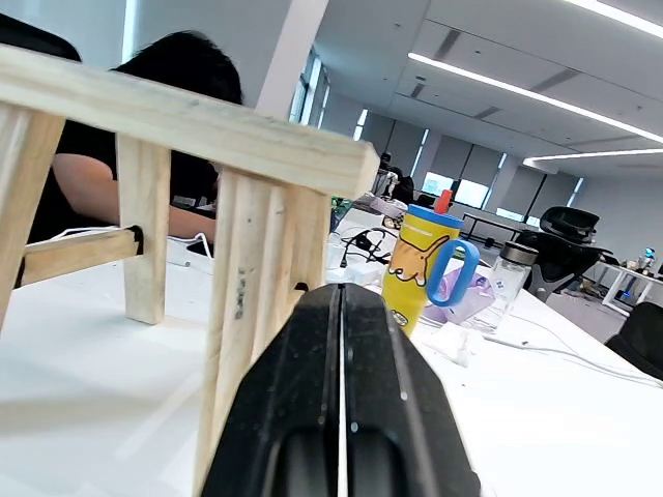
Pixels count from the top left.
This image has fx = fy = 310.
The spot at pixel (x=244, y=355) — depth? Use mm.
145 mm
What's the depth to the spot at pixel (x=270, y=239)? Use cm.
13.1 cm
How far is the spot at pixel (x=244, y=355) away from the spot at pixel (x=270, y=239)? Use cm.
5.6 cm
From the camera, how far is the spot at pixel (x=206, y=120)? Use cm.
11.3 cm
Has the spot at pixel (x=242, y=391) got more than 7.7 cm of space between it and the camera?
No
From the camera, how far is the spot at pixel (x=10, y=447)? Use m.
0.196 m
